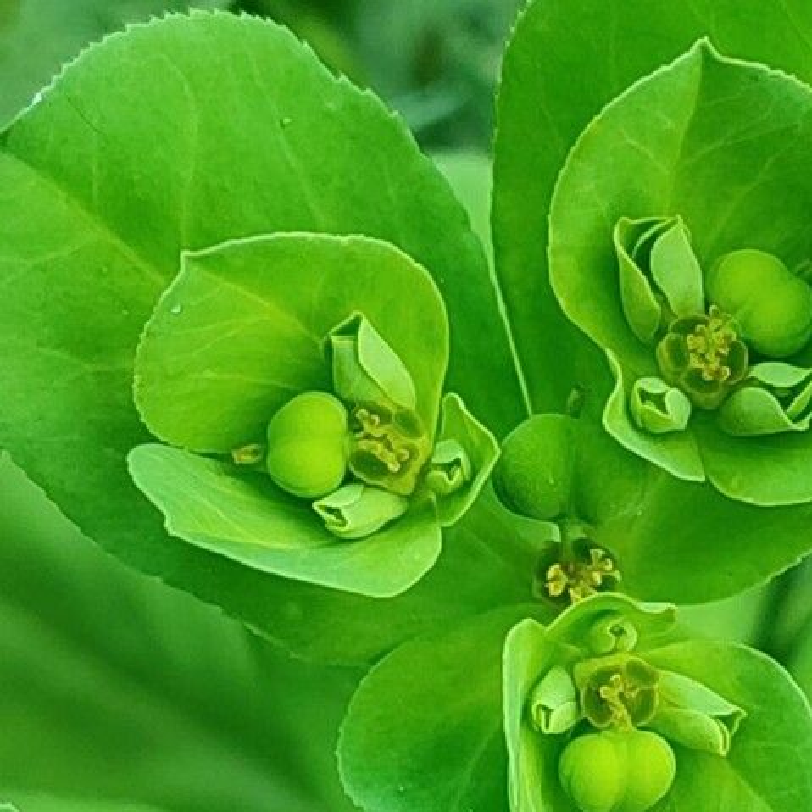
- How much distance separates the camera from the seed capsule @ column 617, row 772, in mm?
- About 83 millimetres from the camera.
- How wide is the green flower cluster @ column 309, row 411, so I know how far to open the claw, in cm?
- I'd estimate 1.1 centimetres.
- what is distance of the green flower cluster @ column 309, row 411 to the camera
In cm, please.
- Looks like 8.3 centimetres.
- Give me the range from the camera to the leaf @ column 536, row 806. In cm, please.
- Roughly 8.1 centimetres from the viewpoint.
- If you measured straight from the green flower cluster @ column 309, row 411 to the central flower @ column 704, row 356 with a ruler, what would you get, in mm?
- I get 11 millimetres.
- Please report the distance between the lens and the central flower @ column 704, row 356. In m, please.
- Maybe 0.085 metres.
